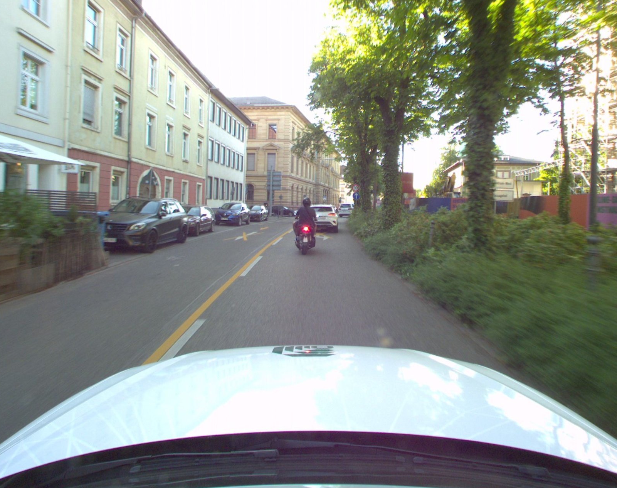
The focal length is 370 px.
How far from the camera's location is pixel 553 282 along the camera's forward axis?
4.33 meters

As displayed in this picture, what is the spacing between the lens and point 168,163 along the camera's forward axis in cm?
2378

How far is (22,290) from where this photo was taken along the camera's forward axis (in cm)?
633

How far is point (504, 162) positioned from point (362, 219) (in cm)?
6402

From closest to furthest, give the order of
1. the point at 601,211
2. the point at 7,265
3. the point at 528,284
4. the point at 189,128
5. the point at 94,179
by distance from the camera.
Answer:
the point at 528,284
the point at 7,265
the point at 601,211
the point at 94,179
the point at 189,128

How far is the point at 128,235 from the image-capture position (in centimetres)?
1088

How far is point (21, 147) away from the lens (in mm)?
6375

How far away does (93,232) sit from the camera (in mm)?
8666

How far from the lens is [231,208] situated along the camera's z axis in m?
25.8

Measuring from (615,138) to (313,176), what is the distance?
56391mm

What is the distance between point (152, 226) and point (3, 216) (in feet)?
18.7

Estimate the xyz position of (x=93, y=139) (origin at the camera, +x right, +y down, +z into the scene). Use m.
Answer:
(-9.57, -4.56, 15.86)

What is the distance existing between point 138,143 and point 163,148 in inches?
129

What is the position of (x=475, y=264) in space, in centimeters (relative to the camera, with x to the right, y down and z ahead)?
(232, 26, 538)

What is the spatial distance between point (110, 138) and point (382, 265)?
14.8 m

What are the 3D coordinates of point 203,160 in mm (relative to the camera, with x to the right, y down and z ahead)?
(-9042, -7027, 30831)

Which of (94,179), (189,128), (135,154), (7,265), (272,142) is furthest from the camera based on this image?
(272,142)

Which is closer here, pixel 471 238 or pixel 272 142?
pixel 471 238

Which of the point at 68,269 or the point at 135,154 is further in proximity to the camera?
the point at 135,154

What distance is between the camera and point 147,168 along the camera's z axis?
2058cm

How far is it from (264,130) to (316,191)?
24.0m

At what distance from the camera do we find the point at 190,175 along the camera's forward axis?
27857 millimetres
